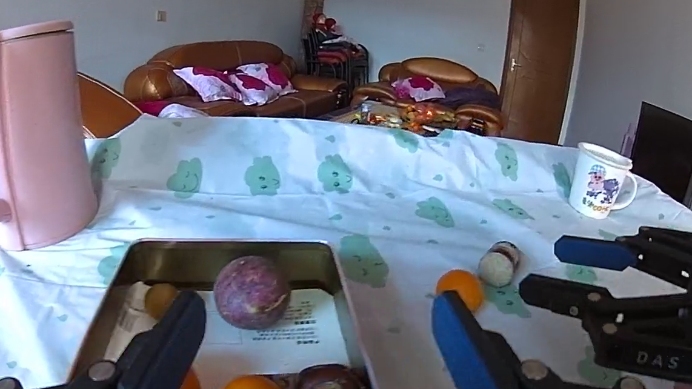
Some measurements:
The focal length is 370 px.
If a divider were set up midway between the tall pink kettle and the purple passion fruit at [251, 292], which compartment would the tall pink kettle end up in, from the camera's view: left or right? Left.
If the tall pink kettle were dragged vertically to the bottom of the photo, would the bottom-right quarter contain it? No.
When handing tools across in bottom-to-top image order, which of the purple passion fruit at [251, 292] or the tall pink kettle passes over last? The tall pink kettle.
